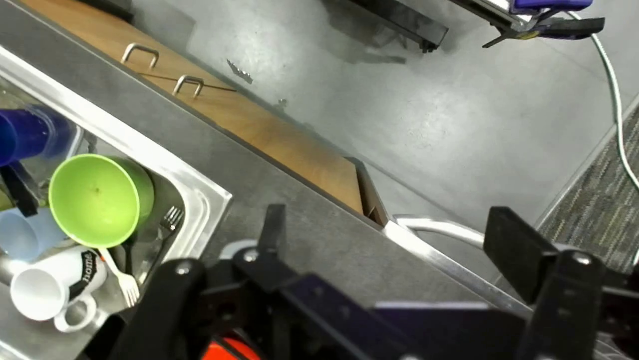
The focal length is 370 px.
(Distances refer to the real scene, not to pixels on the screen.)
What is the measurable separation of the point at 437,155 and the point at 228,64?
83.8cm

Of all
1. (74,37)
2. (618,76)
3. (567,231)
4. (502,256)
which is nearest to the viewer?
(502,256)

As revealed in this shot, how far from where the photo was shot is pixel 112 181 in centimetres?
58.6

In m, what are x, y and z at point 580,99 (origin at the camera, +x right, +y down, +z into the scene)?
(0.914, -0.286, 1.288)

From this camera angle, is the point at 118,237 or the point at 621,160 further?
the point at 621,160

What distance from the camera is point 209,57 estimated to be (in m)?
1.34

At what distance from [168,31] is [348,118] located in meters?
0.72

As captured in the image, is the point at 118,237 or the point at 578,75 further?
the point at 578,75

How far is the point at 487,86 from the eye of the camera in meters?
1.30

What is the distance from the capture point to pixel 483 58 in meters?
1.28

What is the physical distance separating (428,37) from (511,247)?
1.21 m

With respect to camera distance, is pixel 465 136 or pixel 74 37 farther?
pixel 465 136

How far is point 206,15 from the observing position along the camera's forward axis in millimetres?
1307

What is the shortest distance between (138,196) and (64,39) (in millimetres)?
222

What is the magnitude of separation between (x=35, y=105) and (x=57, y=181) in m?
0.13

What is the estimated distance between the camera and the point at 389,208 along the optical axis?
1397 mm

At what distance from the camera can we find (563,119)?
1303 mm

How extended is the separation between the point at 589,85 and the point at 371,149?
30.83 inches

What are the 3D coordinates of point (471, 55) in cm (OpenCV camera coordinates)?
(52.4, -43.9, 127.9)

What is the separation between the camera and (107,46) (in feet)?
2.26

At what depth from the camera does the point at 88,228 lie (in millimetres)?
573

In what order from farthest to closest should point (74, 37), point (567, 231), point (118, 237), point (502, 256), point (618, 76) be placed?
point (567, 231) → point (618, 76) → point (118, 237) → point (74, 37) → point (502, 256)

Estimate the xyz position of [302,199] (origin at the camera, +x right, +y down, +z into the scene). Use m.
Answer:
(-0.023, 0.023, 0.469)
